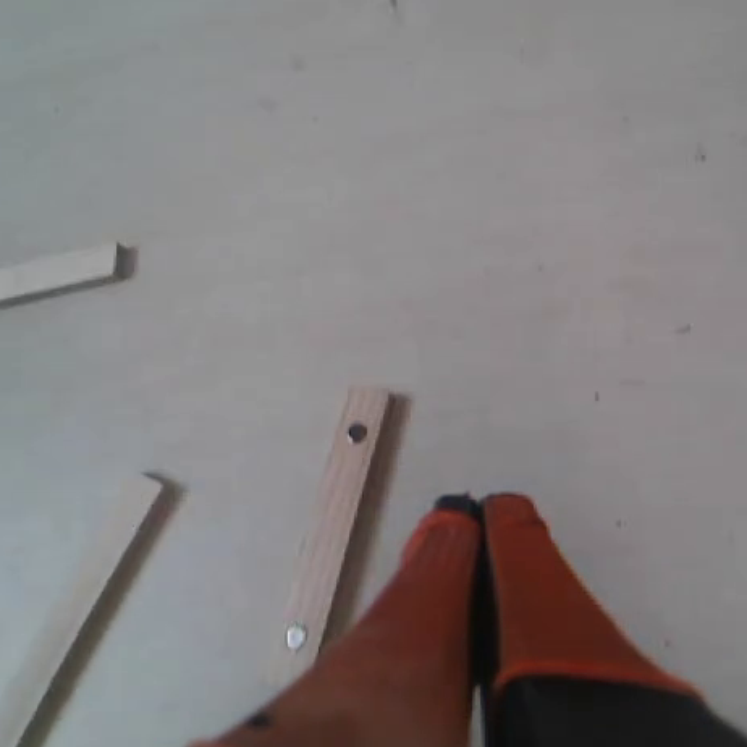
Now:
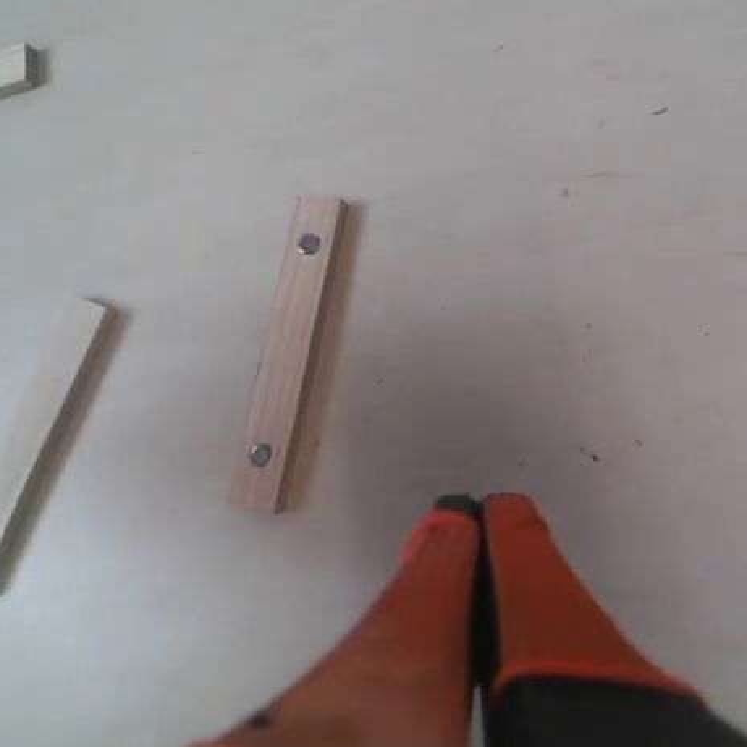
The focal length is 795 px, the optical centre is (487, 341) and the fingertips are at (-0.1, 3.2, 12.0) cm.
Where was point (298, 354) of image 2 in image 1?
[340, 536]
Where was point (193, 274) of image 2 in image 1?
[246, 455]
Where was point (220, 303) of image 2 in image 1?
[270, 483]
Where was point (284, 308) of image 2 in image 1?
[330, 491]
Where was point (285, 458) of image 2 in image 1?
[321, 637]
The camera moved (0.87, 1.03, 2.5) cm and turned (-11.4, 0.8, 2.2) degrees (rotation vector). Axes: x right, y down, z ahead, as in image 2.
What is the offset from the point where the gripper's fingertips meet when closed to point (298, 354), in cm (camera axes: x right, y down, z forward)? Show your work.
In image 1: (340, 536)
Lens distortion: small
Corrected for the turn = (340, 536) rotated by (11.4, -0.8, -2.2) degrees = (337, 380)
Shift in x = 337 − 298 = 39 px
Pixels from centre = 337 − 487 = -150 px
Depth = (focal length × move right − pixels from centre × move ahead) ÷ shift = (795 × 0.87 − (-150) × 2.5) ÷ 39 = (691.65 − (-375)) ÷ 39 = 1066.65 ÷ 39 = 27.4 cm
Right of the camera = (x − centre x) × depth ÷ focal length = (298 − 487) × 27.4 ÷ 795 = -6.5 cm
Down from the camera = (y − centre y) × depth ÷ focal length = (354 − 341) × 27.4 ÷ 795 = 0.4 cm
Offset = (right, down, depth) − fingertips = (-6.5, 0.4, 27.4) − (-0.1, 3.2, 12.0) = (-6.4, -2.8, 15.4) cm
Would the fingertips close on that exact spot? no
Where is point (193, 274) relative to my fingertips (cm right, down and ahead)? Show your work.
In image 1: (246, 455)
Lens distortion: small
Corrected for the turn = (246, 455) rotated by (11.4, -0.8, -2.2) degrees = (238, 306)
Shift in x = 238 − 193 = 45 px
Pixels from centre = 238 − 487 = -249 px
Depth = (focal length × move right − pixels from centre × move ahead) ÷ shift = (795 × 0.87 − (-249) × 2.5) ÷ 45 = (691.65 − (-622.5)) ÷ 45 = 1314.15 ÷ 45 = 29.2 cm
Right of the camera = (x − centre x) × depth ÷ focal length = (193 − 487) × 29.2 ÷ 795 = -10.8 cm
Down from the camera = (y − centre y) × depth ÷ focal length = (274 − 341) × 29.2 ÷ 795 = -2.5 cm
Offset = (right, down, depth) − fingertips = (-10.8, -2.5, 29.2) − (-0.1, 3.2, 12.0) = (-10.7, -5.7, 17.2) cm
Would the fingertips close on that exact spot? no
